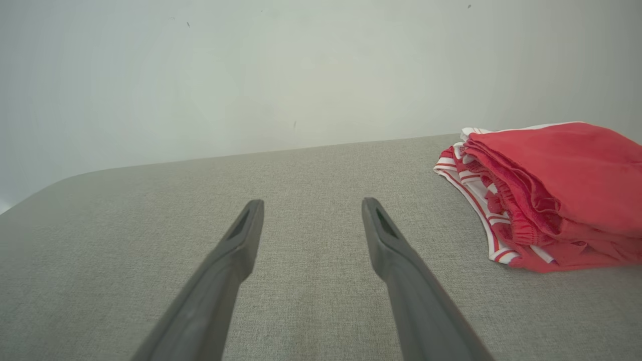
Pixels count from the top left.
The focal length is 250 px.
What's the camera depth reading for pixel (551, 183)?
Options: 9.0 centimeters | 12.8 centimeters | 18.0 centimeters | 6.4 centimeters
Answer: 18.0 centimeters
farther from camera: pixel (521, 17) or pixel (153, 110)?
Options: pixel (153, 110) | pixel (521, 17)
Answer: pixel (153, 110)
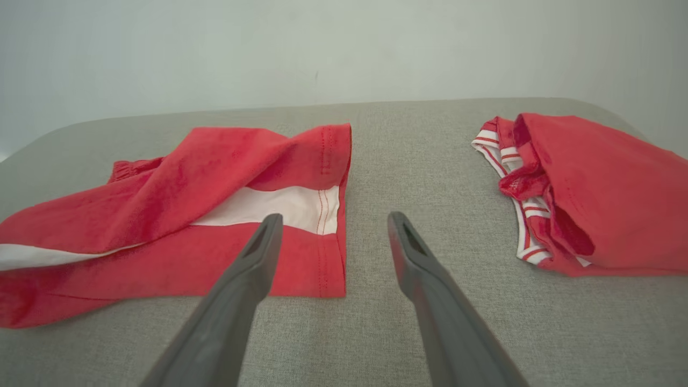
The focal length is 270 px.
What's the camera depth reading for pixel (624, 78)?
Options: 83.8 centimeters | 48.8 centimeters
Answer: 48.8 centimeters
farther from camera: pixel (383, 84) or pixel (117, 171)?
Options: pixel (117, 171) | pixel (383, 84)
Answer: pixel (383, 84)
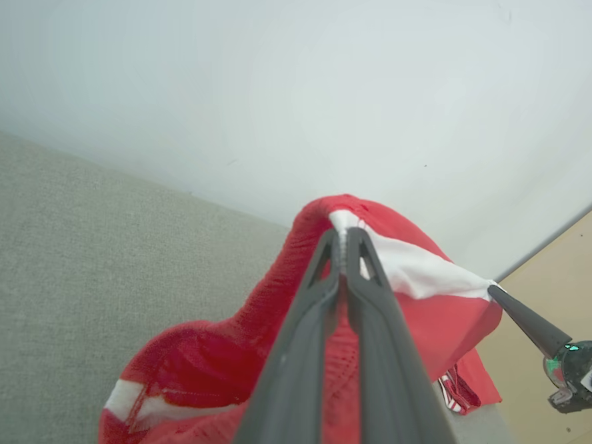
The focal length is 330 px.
What's the camera depth reading for pixel (21, 415)?
Options: 19.1 centimeters | 9.3 centimeters
Answer: 19.1 centimeters
farther from camera: pixel (501, 188) or pixel (523, 55)?
Options: pixel (501, 188) | pixel (523, 55)
Answer: pixel (501, 188)
